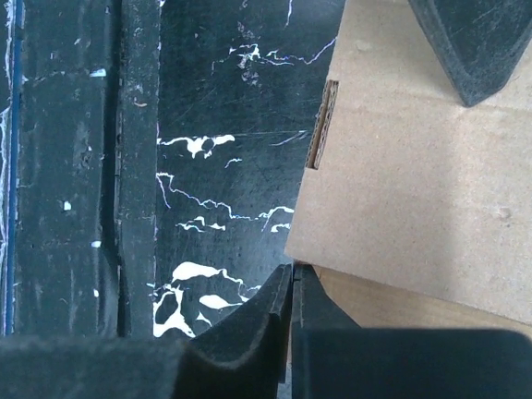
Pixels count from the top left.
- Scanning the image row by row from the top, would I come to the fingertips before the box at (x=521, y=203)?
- No.
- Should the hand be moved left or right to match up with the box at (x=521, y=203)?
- Right.
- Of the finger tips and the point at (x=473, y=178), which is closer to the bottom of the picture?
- The finger tips.
